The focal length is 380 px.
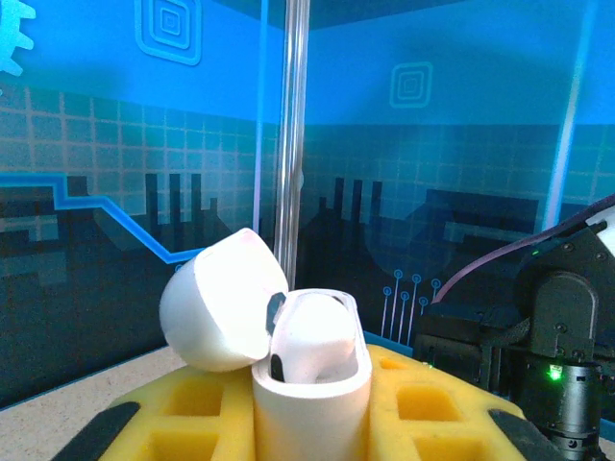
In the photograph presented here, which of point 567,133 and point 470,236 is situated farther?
point 470,236

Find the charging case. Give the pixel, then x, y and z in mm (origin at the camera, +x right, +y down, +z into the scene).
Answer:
(312, 395), at (1, 25, 56)

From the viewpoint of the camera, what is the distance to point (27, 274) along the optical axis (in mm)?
489

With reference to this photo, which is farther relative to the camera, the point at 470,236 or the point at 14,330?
the point at 470,236

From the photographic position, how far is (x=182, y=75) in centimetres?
61.4

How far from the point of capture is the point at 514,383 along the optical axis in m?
0.275

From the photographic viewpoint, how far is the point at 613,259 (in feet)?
0.725

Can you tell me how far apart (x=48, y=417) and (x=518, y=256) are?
68.6cm

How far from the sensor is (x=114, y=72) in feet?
1.750

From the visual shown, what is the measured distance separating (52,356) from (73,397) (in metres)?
0.073

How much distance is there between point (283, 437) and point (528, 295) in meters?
0.241

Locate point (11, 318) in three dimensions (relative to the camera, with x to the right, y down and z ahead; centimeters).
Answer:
(-38.7, 11.5, 48.2)

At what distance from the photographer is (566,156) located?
0.525m

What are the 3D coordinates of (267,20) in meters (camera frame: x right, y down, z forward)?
(-0.078, -0.411, 0.729)

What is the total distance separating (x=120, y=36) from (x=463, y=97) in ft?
1.738

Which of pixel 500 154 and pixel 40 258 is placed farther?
pixel 500 154

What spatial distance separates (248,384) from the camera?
0.068 meters

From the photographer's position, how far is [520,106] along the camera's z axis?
0.554 meters
